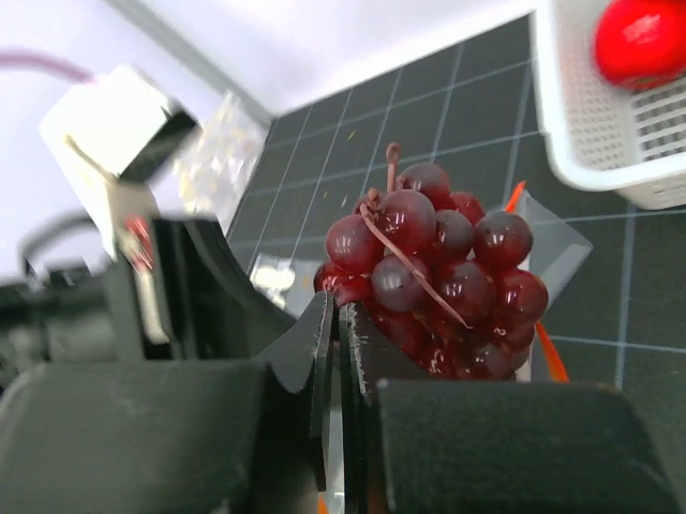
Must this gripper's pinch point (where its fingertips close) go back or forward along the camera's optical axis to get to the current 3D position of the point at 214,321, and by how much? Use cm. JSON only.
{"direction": "forward", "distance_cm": 3.7}

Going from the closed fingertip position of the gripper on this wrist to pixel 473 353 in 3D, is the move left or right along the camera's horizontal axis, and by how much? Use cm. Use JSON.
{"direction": "right", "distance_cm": 4.5}

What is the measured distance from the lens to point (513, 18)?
0.530 metres

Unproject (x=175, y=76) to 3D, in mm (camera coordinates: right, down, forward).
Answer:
(-315, -335, 775)

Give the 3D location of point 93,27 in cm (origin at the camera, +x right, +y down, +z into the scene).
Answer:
(-41.0, -37.5, 67.8)

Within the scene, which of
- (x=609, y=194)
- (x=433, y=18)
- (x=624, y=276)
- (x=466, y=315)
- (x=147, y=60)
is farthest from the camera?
(x=147, y=60)

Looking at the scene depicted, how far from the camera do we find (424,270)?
0.437ft

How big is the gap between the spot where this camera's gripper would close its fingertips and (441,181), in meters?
0.061

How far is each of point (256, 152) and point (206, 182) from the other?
0.406 feet

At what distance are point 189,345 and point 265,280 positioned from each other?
45.0cm

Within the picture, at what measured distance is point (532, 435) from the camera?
0.102 feet

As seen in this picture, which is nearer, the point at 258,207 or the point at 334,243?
the point at 334,243

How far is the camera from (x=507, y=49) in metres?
0.513

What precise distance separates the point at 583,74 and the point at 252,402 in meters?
0.408

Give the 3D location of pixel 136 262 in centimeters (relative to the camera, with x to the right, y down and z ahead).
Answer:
(-8.1, 0.2, 16.2)

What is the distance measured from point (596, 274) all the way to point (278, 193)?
0.521 meters

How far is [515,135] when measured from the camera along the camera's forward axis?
1.472 ft

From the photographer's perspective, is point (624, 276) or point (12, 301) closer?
point (12, 301)

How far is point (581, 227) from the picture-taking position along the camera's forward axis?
358mm

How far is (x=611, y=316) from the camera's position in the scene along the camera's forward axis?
31.5 centimetres

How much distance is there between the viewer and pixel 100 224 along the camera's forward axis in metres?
0.161

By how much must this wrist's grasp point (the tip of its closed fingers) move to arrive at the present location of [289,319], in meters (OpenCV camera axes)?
(-0.023, 0.012, 0.052)

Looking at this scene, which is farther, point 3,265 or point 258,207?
point 258,207

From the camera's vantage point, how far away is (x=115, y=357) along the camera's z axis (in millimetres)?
169

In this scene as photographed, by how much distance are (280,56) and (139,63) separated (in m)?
0.246

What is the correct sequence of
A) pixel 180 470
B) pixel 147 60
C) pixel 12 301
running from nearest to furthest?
pixel 180 470 → pixel 12 301 → pixel 147 60

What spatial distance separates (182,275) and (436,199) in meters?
0.107
